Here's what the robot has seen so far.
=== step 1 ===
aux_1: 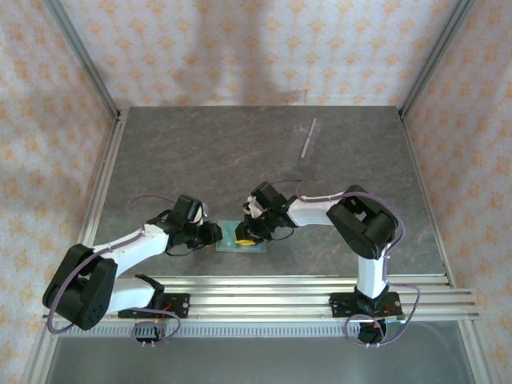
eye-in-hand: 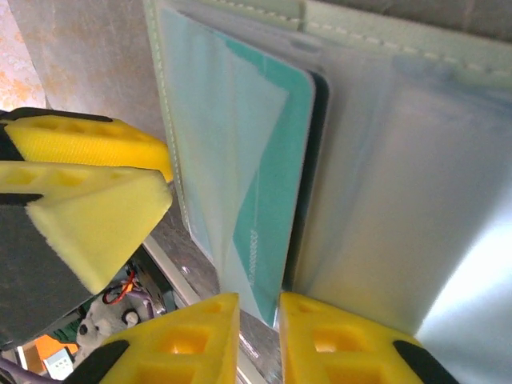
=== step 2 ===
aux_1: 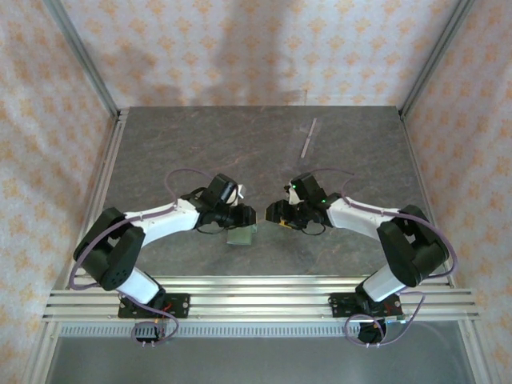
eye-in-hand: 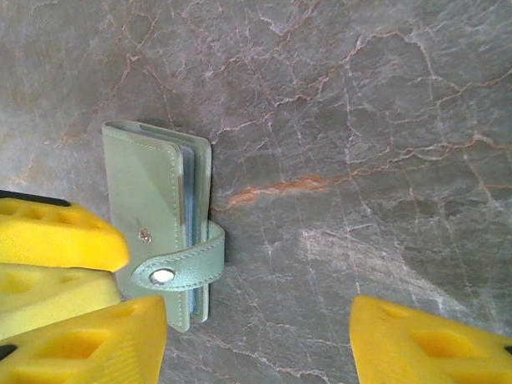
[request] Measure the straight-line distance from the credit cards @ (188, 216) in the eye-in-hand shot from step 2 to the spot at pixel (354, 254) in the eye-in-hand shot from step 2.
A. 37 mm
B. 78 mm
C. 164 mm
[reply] B
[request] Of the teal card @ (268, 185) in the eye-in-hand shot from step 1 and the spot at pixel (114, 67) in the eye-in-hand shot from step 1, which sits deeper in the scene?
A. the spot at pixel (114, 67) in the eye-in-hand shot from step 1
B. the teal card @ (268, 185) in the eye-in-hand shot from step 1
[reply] A
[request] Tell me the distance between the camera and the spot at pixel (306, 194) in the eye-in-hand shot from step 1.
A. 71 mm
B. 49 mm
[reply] A
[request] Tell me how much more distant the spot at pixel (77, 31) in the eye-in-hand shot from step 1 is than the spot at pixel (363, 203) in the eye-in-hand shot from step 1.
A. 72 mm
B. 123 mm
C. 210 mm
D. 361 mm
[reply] B
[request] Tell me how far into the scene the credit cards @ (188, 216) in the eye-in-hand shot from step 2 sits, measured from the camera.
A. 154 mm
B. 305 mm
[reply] A
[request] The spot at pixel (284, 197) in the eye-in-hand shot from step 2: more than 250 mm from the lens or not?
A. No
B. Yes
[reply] A
